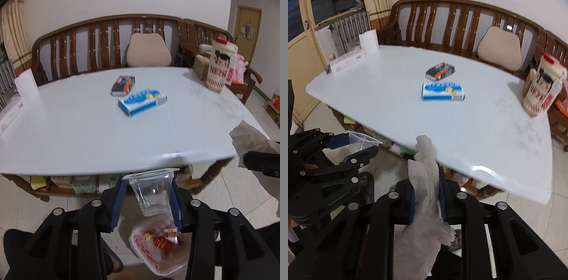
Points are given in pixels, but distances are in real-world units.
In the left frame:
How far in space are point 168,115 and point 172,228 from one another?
20.14 inches

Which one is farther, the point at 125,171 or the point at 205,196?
the point at 205,196

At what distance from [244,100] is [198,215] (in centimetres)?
158.5

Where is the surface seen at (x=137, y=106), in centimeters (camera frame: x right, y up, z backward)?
(-0.6, 7.7, -29.9)

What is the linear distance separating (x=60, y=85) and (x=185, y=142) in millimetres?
548

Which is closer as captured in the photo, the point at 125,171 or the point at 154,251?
the point at 125,171

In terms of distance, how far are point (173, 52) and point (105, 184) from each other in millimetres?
1472

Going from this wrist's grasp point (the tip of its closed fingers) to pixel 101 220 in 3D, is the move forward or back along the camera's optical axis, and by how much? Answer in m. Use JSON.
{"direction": "back", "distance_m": 0.065}

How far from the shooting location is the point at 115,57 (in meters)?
1.11

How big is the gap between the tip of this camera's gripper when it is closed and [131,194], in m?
0.46

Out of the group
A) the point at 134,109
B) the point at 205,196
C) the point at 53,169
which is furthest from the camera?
the point at 205,196

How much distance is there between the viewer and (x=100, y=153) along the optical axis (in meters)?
0.24

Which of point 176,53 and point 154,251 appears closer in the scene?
point 154,251

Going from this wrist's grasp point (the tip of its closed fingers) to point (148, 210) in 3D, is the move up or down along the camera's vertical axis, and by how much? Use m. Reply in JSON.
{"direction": "down", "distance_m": 0.028}

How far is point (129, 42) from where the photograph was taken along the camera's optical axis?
110.5cm

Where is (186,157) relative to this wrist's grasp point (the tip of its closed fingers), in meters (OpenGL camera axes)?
(0.080, 0.008, -0.105)

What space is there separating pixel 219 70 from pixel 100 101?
1.252 feet

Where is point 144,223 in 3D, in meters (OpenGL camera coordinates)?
(0.012, -0.289, -0.391)

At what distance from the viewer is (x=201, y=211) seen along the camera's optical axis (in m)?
0.06

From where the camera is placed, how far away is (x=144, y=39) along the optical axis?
3.245 ft

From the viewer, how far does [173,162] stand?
0.23 m

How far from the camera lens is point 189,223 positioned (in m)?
0.06

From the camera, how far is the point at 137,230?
379 mm

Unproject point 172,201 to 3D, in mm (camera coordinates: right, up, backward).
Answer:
(24, -46, -89)

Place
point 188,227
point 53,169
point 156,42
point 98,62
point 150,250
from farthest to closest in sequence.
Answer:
point 98,62, point 156,42, point 150,250, point 53,169, point 188,227

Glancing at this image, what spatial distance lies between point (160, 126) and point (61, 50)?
1471mm

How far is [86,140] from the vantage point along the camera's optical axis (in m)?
0.26
